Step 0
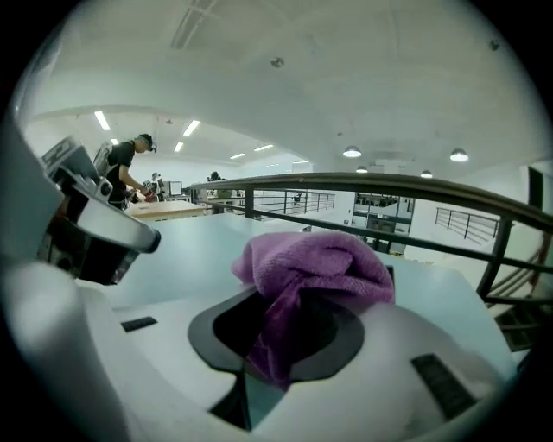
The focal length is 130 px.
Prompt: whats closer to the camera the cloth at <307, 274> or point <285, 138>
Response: cloth at <307, 274>

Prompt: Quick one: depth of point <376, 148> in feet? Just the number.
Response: 12.2

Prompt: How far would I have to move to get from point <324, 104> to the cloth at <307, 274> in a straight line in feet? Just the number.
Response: 13.2

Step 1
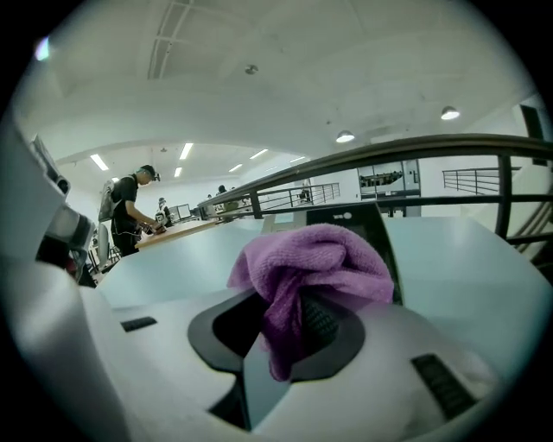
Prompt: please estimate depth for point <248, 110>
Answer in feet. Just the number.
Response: 8.1

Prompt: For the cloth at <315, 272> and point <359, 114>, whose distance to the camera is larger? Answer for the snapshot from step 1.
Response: point <359, 114>

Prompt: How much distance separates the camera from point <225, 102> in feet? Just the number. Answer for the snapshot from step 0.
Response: 6.6

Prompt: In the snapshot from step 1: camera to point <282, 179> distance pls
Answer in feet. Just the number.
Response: 2.4

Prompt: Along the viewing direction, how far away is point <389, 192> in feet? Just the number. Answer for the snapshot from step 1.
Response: 17.1

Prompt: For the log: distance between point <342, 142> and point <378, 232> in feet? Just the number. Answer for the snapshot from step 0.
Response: 16.0

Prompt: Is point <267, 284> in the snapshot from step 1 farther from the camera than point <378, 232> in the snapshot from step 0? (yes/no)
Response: No

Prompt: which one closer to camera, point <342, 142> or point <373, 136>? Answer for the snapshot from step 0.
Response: point <373, 136>

